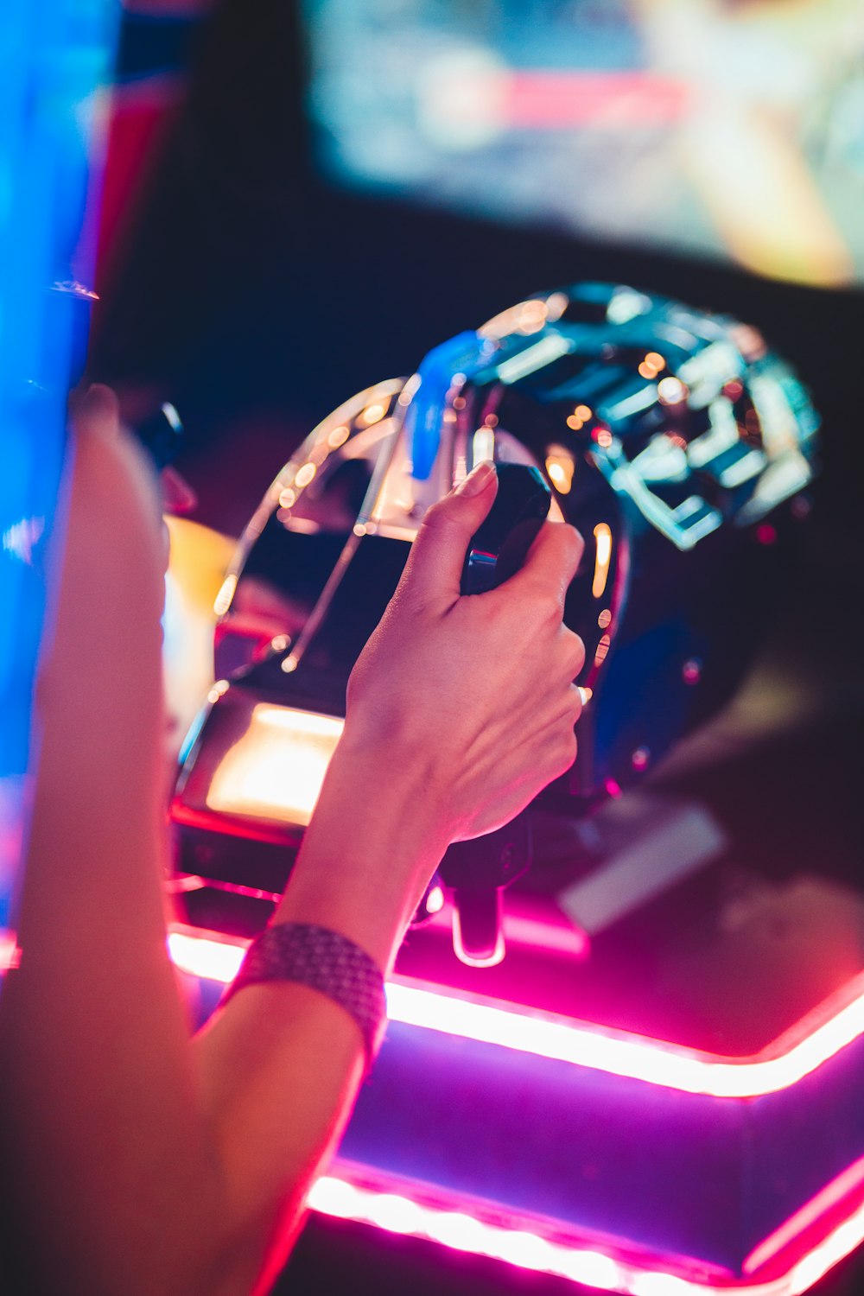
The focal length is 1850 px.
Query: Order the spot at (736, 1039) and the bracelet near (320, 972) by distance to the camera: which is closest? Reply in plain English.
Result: The nearer one is the bracelet near (320, 972).
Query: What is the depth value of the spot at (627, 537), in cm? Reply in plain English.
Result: That's 94.4 centimeters.
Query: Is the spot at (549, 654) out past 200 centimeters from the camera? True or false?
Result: False
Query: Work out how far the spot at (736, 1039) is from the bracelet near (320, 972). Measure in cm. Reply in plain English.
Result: 40.8 centimeters
